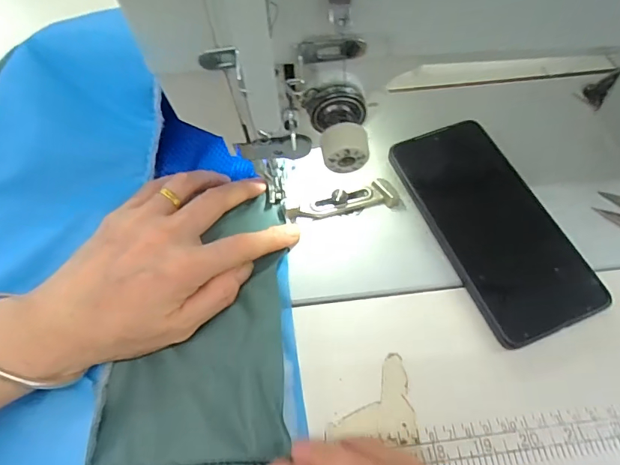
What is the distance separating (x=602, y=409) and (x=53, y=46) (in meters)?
0.401

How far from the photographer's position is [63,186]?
0.277m

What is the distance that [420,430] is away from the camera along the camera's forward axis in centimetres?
23.2

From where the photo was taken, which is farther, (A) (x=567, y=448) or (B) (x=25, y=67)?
(B) (x=25, y=67)

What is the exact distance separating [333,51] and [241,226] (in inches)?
6.10

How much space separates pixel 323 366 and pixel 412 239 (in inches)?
4.23

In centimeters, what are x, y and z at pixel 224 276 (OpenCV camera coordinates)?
(-5.3, 2.7, 26.0)

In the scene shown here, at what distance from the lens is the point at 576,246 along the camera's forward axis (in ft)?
0.890

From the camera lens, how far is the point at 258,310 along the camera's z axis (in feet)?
0.840

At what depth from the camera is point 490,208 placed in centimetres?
29.0

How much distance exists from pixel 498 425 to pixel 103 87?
32.6 centimetres

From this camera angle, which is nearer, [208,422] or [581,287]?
[208,422]

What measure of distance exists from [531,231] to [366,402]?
0.157 meters

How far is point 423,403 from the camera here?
0.782ft

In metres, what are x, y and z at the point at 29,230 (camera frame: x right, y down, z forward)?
(-0.175, -0.001, 0.265)

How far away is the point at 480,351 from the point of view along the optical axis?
25.0cm

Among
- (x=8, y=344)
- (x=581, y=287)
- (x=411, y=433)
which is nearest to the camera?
(x=8, y=344)

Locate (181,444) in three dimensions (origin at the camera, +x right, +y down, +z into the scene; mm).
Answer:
(-66, 110, 218)

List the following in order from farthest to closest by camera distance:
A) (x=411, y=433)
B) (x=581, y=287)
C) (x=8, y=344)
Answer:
(x=581, y=287)
(x=411, y=433)
(x=8, y=344)

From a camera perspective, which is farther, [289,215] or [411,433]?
[289,215]

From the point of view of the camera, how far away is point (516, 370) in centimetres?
24.5

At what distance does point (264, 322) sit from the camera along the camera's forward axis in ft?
0.823

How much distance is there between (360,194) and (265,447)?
17.4 centimetres
